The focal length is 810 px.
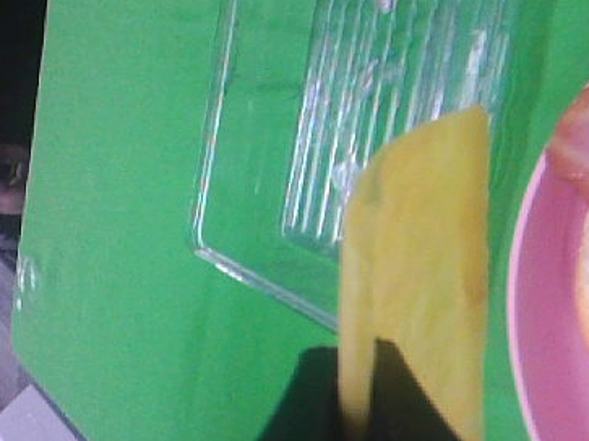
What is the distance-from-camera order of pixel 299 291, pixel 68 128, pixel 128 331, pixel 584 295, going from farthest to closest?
pixel 68 128
pixel 128 331
pixel 299 291
pixel 584 295

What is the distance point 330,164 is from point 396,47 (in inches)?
2.52

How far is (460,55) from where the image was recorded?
0.32m

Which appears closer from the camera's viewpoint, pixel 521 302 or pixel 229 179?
pixel 521 302

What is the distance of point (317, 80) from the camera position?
1.263 feet

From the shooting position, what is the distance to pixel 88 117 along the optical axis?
0.58 metres

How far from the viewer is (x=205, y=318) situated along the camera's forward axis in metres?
0.47

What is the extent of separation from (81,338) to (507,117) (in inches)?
15.19

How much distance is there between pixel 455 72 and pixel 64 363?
408 mm

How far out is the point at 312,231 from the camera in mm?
388

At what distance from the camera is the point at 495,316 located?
0.31 m

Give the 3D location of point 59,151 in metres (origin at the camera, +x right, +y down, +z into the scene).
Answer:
(-0.175, -0.052, 0.617)

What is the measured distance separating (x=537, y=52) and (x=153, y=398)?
0.33 meters

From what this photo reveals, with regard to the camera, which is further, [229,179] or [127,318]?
[127,318]

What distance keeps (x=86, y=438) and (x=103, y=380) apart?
49 mm

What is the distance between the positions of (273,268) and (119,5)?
10.34 inches

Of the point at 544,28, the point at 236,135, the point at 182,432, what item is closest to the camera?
the point at 544,28

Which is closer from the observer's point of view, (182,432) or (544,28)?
(544,28)

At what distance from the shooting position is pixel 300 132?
39.4 cm

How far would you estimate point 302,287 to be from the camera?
0.35 m

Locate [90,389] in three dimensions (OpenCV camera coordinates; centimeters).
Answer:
(-14.2, 11.8, 58.0)

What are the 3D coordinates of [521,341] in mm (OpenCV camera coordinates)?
(74, 39, 262)

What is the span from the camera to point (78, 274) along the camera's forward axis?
23.28 inches
